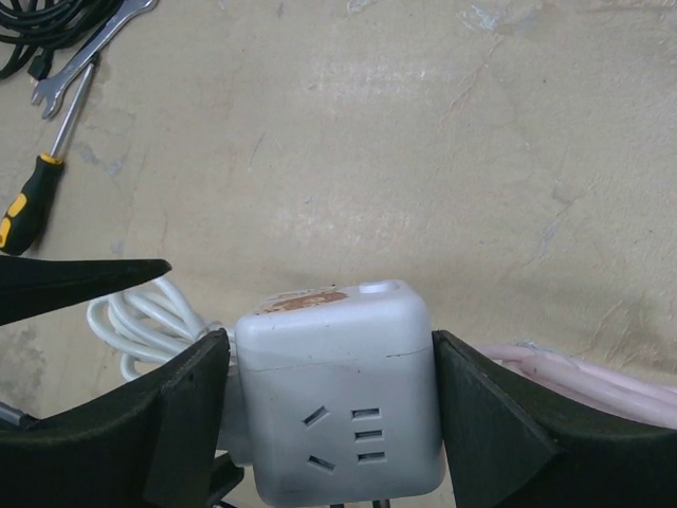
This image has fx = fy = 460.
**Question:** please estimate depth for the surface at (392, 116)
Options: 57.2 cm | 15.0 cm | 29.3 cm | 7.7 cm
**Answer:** 29.3 cm

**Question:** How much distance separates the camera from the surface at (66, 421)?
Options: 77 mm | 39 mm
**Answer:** 77 mm

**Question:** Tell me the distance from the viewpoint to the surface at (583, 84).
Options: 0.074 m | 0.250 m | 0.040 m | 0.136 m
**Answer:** 0.250 m

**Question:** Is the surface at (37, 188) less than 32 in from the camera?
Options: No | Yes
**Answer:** Yes

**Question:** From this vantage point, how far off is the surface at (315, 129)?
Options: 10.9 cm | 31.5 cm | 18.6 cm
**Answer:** 31.5 cm

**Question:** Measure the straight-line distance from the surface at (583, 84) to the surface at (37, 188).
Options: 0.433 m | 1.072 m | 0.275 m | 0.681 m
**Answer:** 0.433 m

